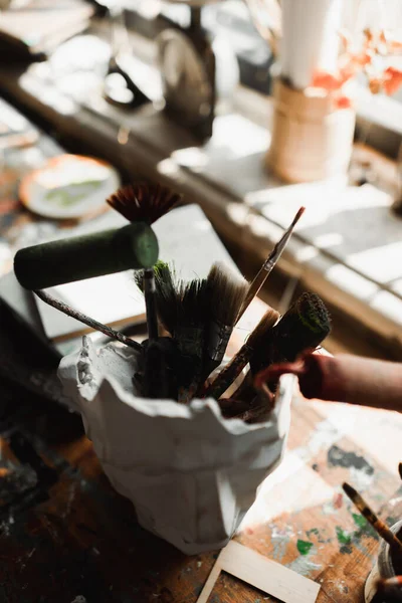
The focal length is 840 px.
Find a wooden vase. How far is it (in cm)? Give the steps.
Location: (309, 135)
Endpoints: (279, 78), (322, 179)
Size in pixels = √((322 - 279)² + (179 - 78)²) = 110 px
Physical size ≈ 15.3 cm
Depth = focal length · physical size / size in pixels = 840 · 15.3 / 110 = 116.8 cm
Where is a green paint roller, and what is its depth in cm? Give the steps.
Location: (86, 256)
Endpoints: (14, 270), (157, 241)
Size in pixels = √((157 - 14)² + (270 - 241)²) = 146 px
Physical size ≈ 11.1 cm
Depth = focal length · physical size / size in pixels = 840 · 11.1 / 146 = 63.9 cm
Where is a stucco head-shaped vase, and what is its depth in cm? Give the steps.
Location: (173, 449)
Endpoints: (60, 369), (251, 504)
Size in pixels = √((251 - 60)² + (504 - 369)²) = 234 px
Physical size ≈ 17.6 cm
Depth = focal length · physical size / size in pixels = 840 · 17.6 / 234 = 63.2 cm
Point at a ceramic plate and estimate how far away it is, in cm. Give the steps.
Location: (68, 187)
Endpoints: (19, 196), (119, 178)
Size in pixels = √((119 - 19)² + (196 - 178)²) = 102 px
Physical size ≈ 15.2 cm
Depth = focal length · physical size / size in pixels = 840 · 15.2 / 102 = 125.2 cm
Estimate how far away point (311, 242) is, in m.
1.137
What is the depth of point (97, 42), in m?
1.764
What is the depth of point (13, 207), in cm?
122.4
